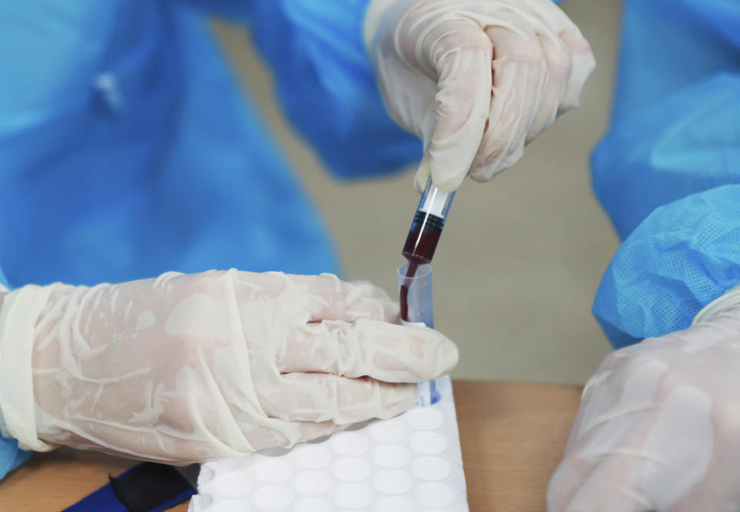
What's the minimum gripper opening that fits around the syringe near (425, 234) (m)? about 0.01 m
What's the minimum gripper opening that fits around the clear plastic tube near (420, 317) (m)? about 0.01 m
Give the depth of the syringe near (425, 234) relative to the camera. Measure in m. about 0.34 m
